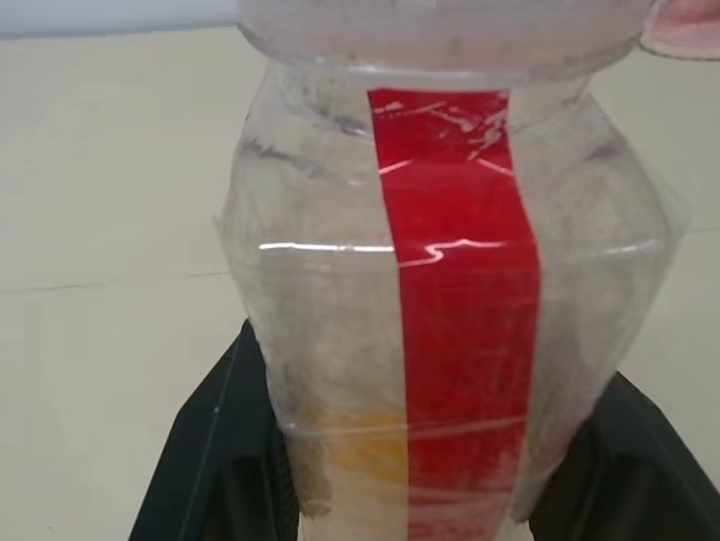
What depth would a depth sensor at the camera report for the spot at (707, 53), in inches? Format: JSON
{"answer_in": 15.8}
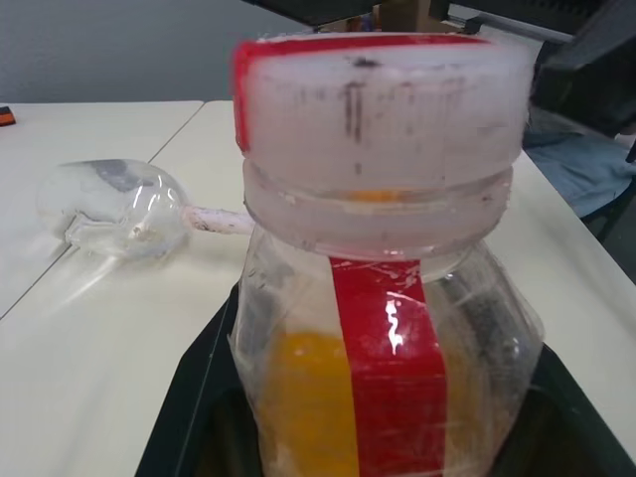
What depth would a depth sensor at the camera report for the spot at (33, 297), in inches? Format: JSON
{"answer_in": 10.2}
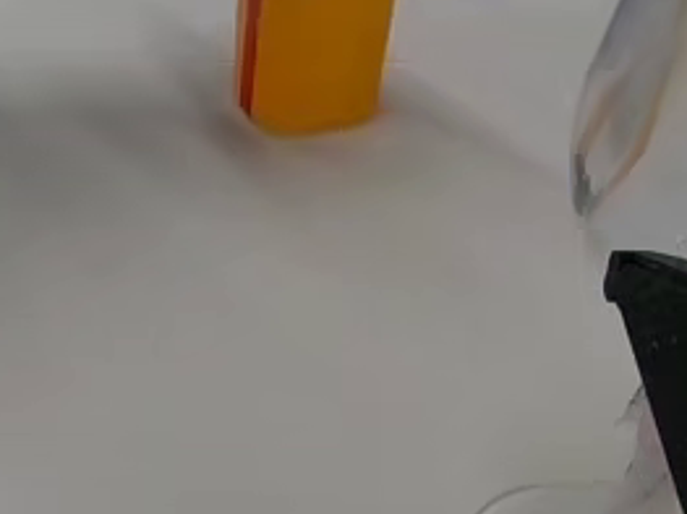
What depth would a depth sensor at the camera report for the spot at (241, 66), in inches? Format: JSON
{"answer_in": 16.7}
